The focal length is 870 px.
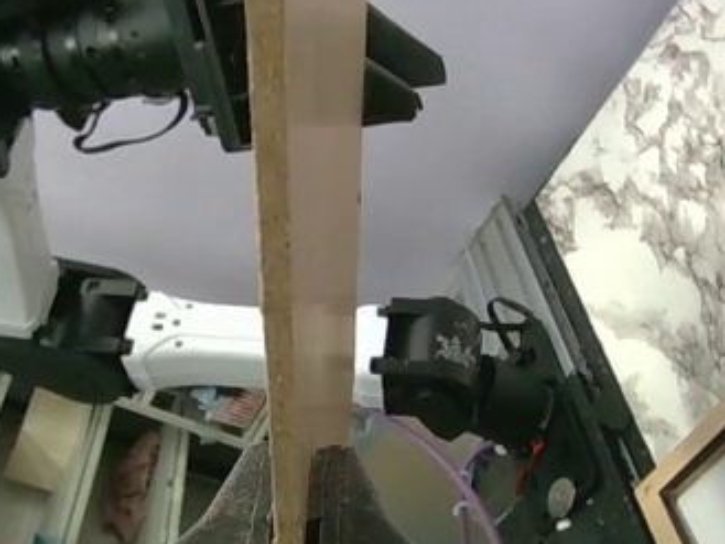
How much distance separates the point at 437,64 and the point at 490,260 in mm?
467

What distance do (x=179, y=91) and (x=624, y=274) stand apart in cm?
38.4

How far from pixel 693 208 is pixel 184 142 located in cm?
47.6

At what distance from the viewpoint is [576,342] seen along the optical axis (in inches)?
26.91

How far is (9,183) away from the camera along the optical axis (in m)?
0.503

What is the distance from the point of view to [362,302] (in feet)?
3.189

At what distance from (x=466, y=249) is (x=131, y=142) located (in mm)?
366

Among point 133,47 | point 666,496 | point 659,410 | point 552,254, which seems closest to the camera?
point 133,47

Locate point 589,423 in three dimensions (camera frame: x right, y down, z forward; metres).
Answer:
(0.163, 0.109, 0.617)

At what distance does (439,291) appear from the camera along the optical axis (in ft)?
3.175

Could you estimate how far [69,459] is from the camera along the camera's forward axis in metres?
2.713

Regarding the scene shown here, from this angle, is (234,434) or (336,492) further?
(234,434)

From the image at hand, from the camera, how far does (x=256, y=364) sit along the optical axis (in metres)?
0.611

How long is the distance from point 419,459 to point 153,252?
14.07 inches

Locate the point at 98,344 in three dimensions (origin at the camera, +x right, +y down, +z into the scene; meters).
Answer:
(-0.188, 0.052, 0.609)

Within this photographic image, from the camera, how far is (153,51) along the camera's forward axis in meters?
0.407

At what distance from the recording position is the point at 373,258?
3.094ft

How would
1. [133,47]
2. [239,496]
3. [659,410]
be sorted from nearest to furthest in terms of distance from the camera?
1. [239,496]
2. [133,47]
3. [659,410]

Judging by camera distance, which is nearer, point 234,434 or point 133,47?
point 133,47

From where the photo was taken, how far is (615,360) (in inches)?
24.79

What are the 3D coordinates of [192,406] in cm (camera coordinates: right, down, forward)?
(-58.6, 46.5, 295.4)

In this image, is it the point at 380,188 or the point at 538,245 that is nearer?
the point at 538,245
